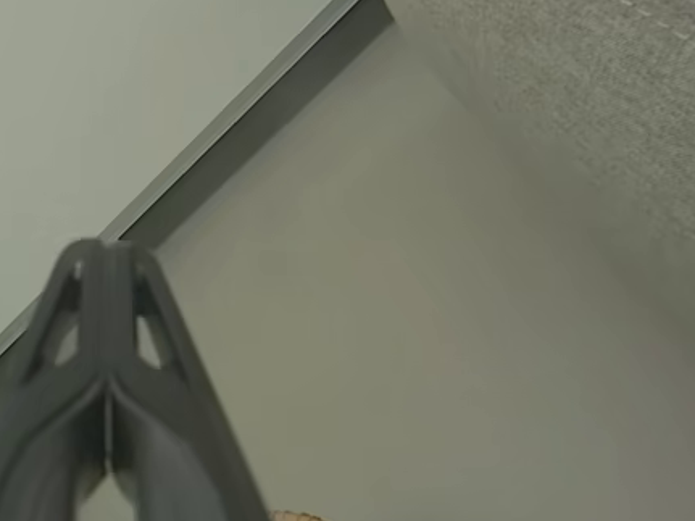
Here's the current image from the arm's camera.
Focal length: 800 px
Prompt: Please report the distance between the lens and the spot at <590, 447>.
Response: It's 537 millimetres away.

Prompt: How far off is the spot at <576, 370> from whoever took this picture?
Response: 560 millimetres, roughly.

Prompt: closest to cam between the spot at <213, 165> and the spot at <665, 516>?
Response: The spot at <665, 516>, by the look of it.

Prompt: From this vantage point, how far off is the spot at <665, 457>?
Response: Roughly 516 millimetres from the viewpoint.

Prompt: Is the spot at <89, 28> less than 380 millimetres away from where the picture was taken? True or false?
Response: false

